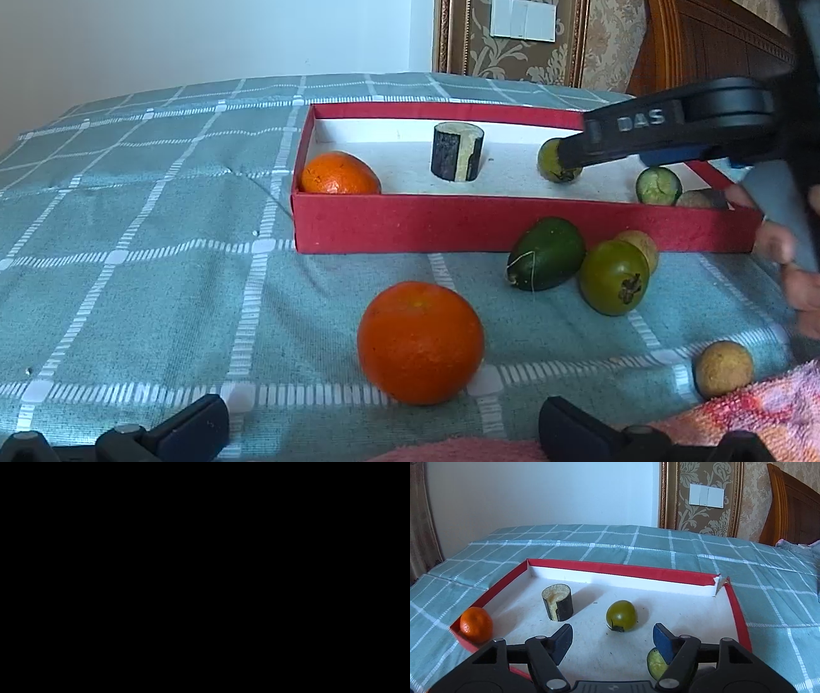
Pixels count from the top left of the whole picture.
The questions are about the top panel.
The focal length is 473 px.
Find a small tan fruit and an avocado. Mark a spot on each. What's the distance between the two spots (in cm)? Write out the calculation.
Small tan fruit: pixel (722, 369), depth ≈ 14.9 cm
Avocado: pixel (545, 254), depth ≈ 20.6 cm
Difference across the image ≈ 7.6 cm
Depth difference = 20.6 - 14.9 = 5.7 cm
Distance = sqrt(difference across the image^2 + depth difference^2) = sqrt(7.6^2 + 5.7^2) = 9.5 cm
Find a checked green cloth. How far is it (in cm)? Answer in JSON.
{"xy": [80, 267], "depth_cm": 22.4}
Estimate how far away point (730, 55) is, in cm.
106.7
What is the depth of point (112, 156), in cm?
36.5
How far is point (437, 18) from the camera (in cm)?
78.1
